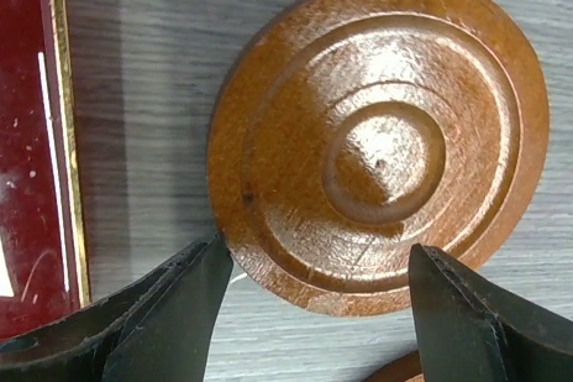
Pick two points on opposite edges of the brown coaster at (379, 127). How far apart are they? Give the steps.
Physical size: about 10.5 cm
Opposite edges: (220, 228), (534, 53)
Size in pixels = sqrt((534 - 220)^2 + (228 - 53)^2) = 359 px
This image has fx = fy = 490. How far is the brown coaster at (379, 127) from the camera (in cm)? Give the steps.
Distance = focal length * physical size / size in pixels = 490 * 10.5 / 359 = 14.3 cm
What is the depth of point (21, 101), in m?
0.12
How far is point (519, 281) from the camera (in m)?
0.20
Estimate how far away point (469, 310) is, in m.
0.09
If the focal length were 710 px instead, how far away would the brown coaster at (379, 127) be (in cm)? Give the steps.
Distance = focal length * physical size / size in pixels = 710 * 10.5 / 359 = 20.8 cm
